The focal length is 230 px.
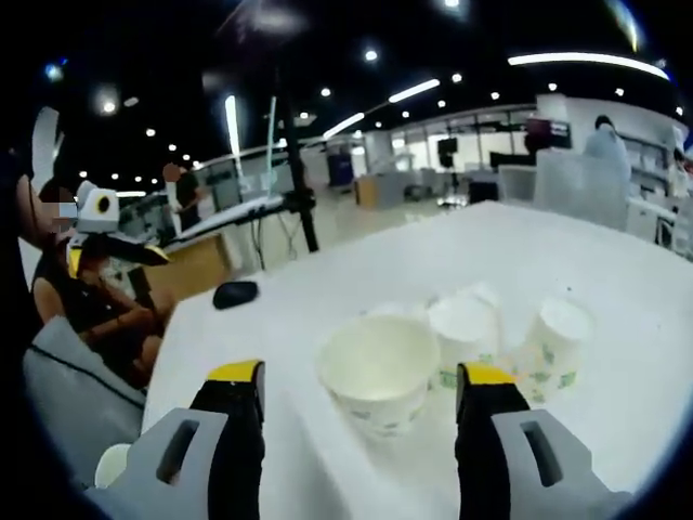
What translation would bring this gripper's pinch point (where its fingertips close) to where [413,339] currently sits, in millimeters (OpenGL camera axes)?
(22, 9, -6)

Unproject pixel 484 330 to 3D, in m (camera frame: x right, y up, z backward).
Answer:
(0.079, -0.042, -0.124)

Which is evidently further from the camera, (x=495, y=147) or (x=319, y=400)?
(x=495, y=147)

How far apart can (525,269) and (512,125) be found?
5.933m

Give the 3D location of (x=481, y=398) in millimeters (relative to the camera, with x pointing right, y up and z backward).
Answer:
(44, -48, -63)

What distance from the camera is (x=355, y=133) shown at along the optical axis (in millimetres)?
5146

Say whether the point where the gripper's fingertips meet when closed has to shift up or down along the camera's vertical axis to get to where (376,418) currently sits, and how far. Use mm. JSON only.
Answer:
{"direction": "down", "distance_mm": 33}

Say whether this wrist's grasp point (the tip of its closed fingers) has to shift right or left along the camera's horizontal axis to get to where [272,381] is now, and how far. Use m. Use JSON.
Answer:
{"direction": "left", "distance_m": 0.101}

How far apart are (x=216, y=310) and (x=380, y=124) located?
236.72 inches

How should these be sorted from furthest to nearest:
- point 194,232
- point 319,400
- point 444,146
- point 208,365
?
point 444,146, point 194,232, point 208,365, point 319,400

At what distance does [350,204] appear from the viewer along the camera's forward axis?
5794 millimetres

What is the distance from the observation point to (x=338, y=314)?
31.0cm

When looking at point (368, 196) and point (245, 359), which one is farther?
point (368, 196)

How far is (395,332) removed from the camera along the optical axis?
14.4 cm

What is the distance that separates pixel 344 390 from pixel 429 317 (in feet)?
0.241

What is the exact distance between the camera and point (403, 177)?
5.179 m

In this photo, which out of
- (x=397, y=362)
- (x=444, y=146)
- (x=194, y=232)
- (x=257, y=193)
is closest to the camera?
(x=397, y=362)

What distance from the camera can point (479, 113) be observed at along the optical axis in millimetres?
4293

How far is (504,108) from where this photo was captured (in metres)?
3.713

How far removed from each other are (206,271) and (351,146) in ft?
15.905

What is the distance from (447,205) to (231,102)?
4817 millimetres

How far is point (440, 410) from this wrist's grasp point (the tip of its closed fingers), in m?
0.090

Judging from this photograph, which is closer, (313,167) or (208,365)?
(208,365)

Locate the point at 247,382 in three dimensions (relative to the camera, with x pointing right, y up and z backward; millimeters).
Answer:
(-47, -51, -80)

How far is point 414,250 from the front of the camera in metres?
0.489

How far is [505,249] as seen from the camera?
1.380 ft

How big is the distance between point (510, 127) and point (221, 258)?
623.4cm
